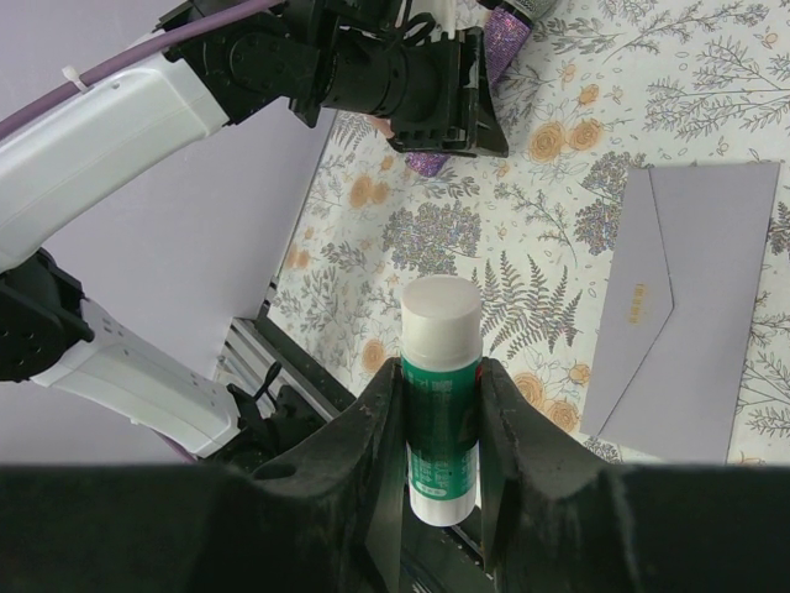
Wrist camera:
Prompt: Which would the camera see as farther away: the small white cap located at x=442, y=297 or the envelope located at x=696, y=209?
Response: The envelope.

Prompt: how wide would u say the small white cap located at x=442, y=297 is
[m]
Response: 0.017 m.

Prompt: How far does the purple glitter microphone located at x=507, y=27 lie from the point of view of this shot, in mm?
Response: 518 mm.

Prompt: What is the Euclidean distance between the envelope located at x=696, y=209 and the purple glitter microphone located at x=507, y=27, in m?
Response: 0.264 m.

